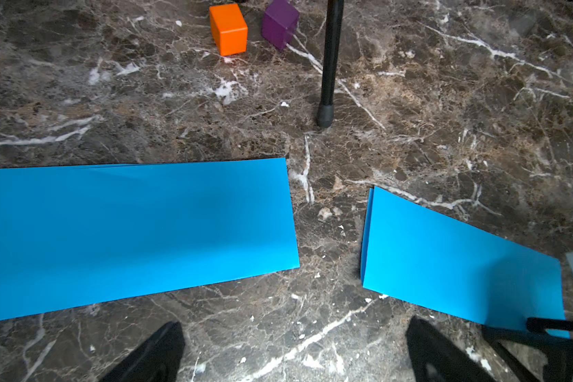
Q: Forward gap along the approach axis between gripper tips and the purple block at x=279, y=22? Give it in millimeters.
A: 235 mm
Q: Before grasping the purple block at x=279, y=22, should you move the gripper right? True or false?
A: False
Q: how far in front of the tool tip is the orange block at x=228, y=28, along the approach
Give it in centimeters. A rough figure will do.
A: 21 cm
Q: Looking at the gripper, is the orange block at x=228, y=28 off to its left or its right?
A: Left
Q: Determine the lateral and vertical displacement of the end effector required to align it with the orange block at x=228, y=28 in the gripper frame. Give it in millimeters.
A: 62 mm to the left / 127 mm up
